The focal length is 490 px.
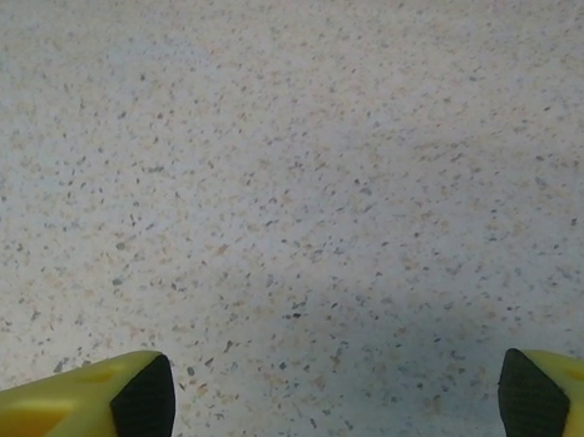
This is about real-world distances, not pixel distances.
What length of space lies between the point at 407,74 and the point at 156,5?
17.9 centimetres

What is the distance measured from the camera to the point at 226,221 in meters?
0.22

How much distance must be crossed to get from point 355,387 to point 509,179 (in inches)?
4.90

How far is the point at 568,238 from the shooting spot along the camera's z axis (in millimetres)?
206

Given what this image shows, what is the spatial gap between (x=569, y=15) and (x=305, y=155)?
219 mm

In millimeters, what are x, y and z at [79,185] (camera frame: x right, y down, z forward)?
(-99, -16, 237)

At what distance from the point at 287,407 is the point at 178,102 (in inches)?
6.82

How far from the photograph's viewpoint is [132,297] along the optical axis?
0.20 meters

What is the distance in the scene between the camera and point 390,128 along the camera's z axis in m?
0.25

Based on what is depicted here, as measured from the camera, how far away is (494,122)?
25.1 centimetres

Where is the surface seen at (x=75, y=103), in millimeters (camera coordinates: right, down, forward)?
(-118, -63, 273)

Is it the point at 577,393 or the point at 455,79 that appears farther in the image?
the point at 455,79

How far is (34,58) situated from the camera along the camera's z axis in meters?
0.30

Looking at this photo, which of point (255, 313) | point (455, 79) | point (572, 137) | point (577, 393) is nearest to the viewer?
point (577, 393)

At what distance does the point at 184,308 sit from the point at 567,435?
0.15m

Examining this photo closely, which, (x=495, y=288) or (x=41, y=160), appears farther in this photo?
(x=41, y=160)

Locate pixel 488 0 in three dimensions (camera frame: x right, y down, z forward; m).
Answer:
(0.137, -0.152, 0.324)

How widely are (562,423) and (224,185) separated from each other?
18.5cm

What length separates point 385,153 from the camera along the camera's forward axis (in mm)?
241

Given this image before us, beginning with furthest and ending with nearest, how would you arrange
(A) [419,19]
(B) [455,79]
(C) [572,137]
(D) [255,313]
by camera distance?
(A) [419,19] → (B) [455,79] → (C) [572,137] → (D) [255,313]

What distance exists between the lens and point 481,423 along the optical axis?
16.5cm

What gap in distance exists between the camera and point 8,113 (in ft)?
0.89

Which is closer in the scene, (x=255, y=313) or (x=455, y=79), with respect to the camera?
(x=255, y=313)
